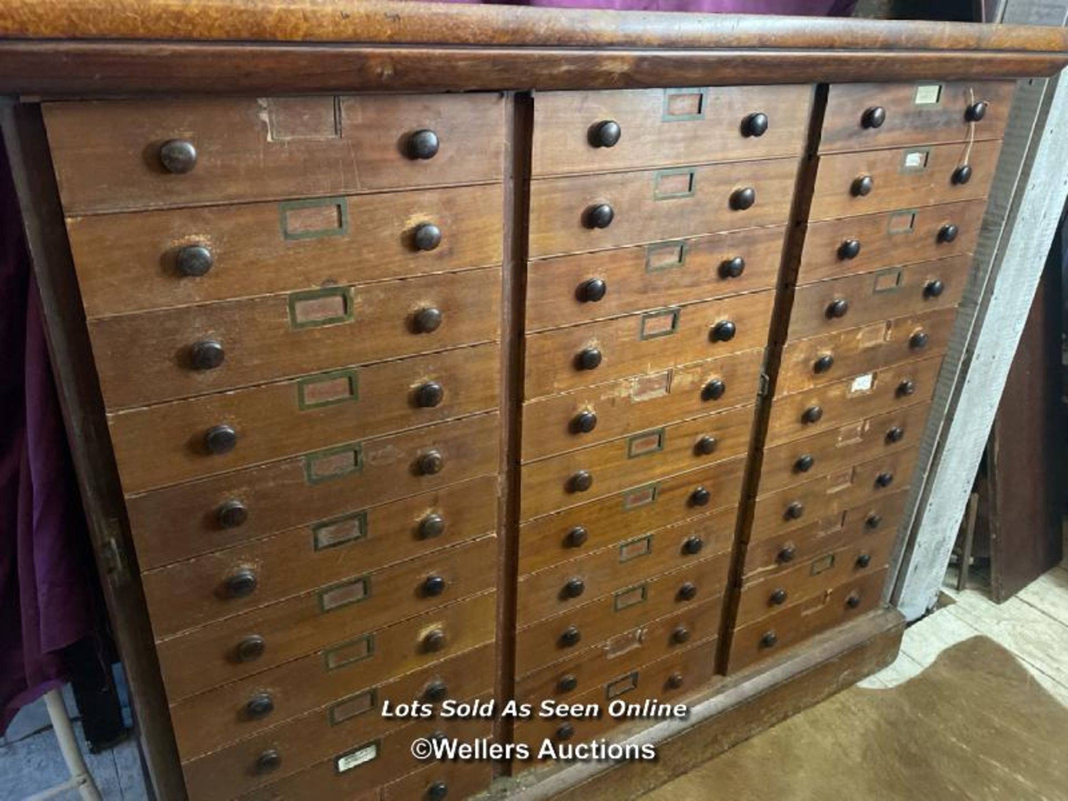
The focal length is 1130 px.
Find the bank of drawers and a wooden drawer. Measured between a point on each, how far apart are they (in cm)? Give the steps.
Bank of drawers: pixel (864, 351), depth: about 141.1 cm
Wooden drawer: pixel (268, 147), depth: about 92.7 cm
Offset in the image plane: about 64.5 cm
Depth offset = 141.1 - 92.7 = 48.4 cm
Straight-line distance = sqrt(offset in the image plane^2 + depth offset^2) = sqrt(64.5^2 + 48.4^2) = 80.6 cm
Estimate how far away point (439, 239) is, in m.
1.02
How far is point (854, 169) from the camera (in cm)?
125.7
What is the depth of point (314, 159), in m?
0.95
